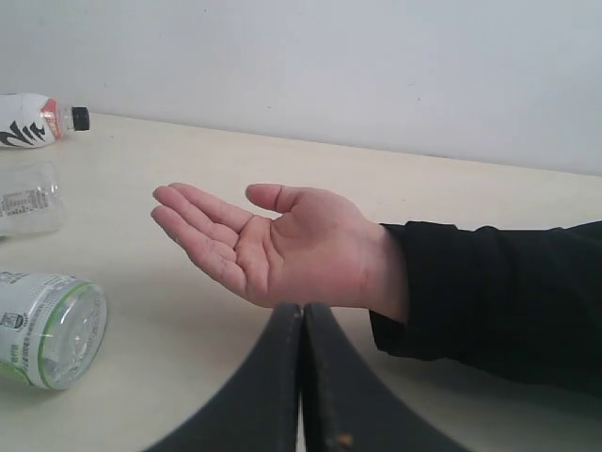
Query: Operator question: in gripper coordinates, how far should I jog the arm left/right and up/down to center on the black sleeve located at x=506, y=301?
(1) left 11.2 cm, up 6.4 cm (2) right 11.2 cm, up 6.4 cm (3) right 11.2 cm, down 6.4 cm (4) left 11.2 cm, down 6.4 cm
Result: (3)
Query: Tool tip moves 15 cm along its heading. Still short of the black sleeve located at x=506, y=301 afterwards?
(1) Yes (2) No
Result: (2)
